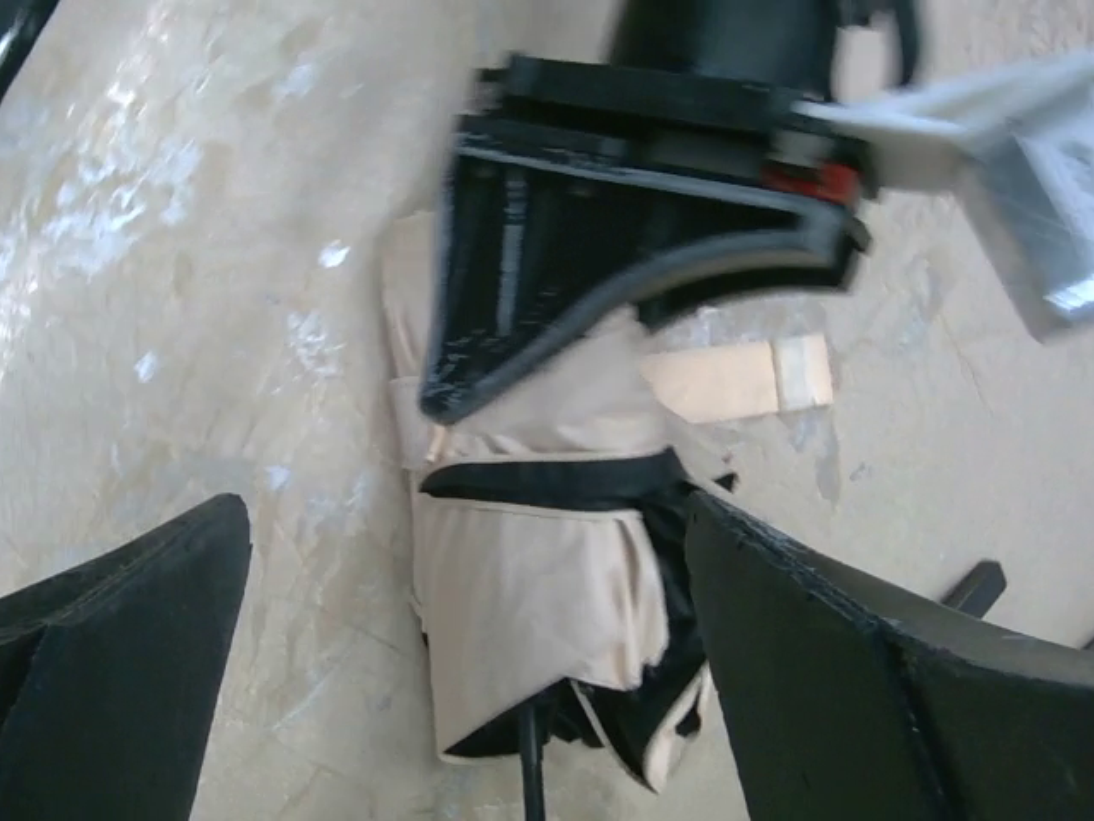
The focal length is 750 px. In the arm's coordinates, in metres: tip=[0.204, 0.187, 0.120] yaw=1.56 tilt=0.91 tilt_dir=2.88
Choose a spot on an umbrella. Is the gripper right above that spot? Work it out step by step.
Umbrella: at (549, 479)
Going straight down, the gripper lands at: (371, 515)
Gap right in the picture ≈ 0.040 m
Gap up in the picture ≈ 0.013 m
Picture right, in the arm's axes = (cos(yaw), sin(yaw)) = (cos(1.56), sin(1.56)) = (0.011, 1.000)
Picture up, in the arm's axes = (-sin(yaw), cos(yaw)) = (-1.000, 0.011)
Move = gap right × picture right + gap up × picture up = 0.040 × (0.011, 1.000) + 0.013 × (-1.000, 0.011) = (-0.013, 0.040) m
New position = tip + move = (0.204, 0.187) + (-0.013, 0.040) = (0.191, 0.227) m
Distance to move = √((-0.013)² + 0.040²) = 0.042 m
Lined up (within 0.02 m)? 0.042 ≥ 0.02, so no
